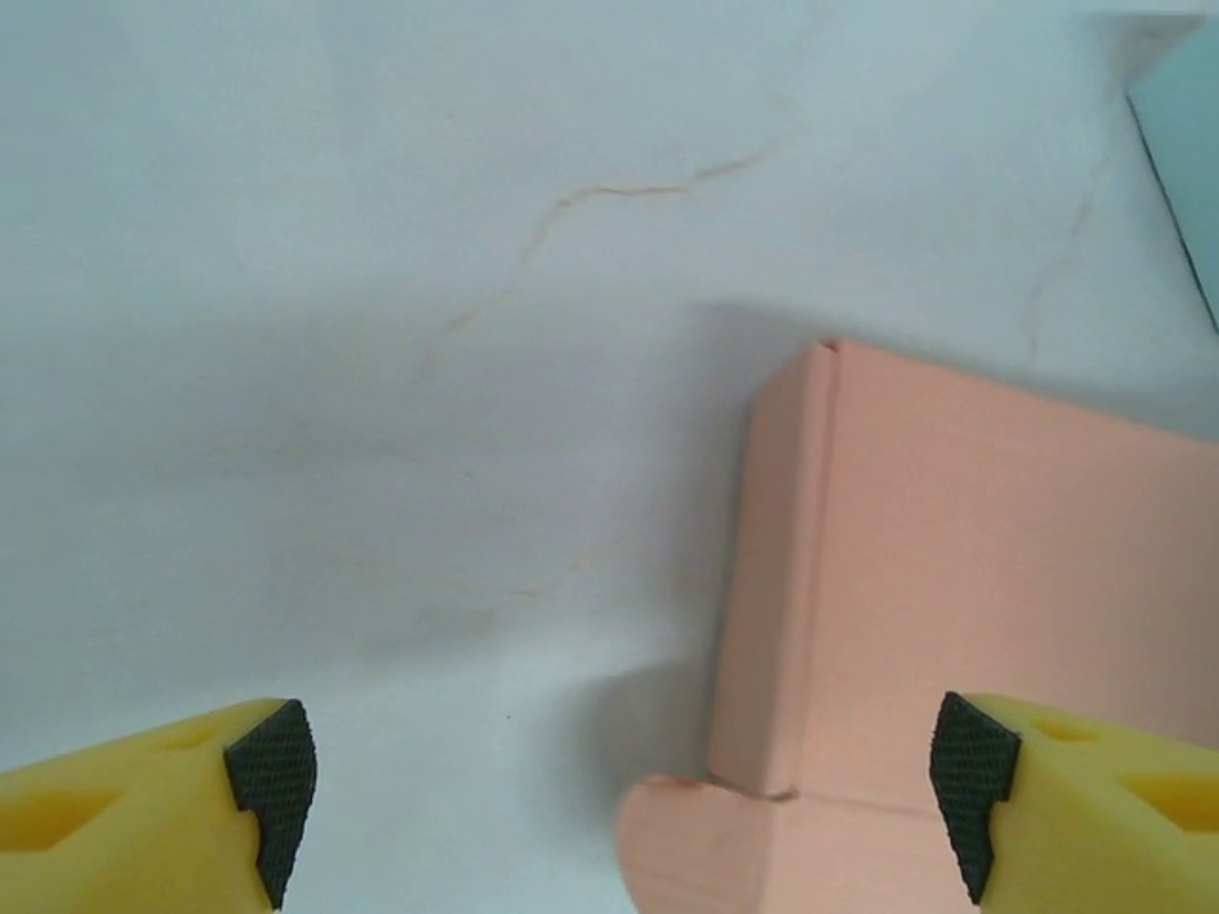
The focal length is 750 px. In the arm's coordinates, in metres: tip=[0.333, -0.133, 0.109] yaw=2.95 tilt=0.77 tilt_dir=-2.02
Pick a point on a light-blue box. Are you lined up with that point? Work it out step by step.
Light-blue box: pixel (1174, 99)
Going straight down, the gripper lands at: (531, 710)
Gap right in the image ~ 0.222 m
Gap up in the image ~ 0.204 m
Image right, in the arm's axes = (cos(yaw), sin(yaw)) = (cos(2.95), sin(2.95)) = (-0.982, 0.190)
Image up, in the arm's axes = (-sin(yaw), cos(yaw)) = (-0.190, -0.982)
Move = gap right * image right + gap up * image up = 0.222 * (-0.982, 0.190) + 0.204 * (-0.190, -0.982) = (-0.257, -0.158) m
Target = tip + move = (0.333, -0.133) + (-0.257, -0.158) = (0.076, -0.291) m
Distance to move = sqrt((-0.257)**2 + (-0.158)**2) = 0.302 m
Lined up (within 0.02 m)? 0.302 >= 0.02, so no
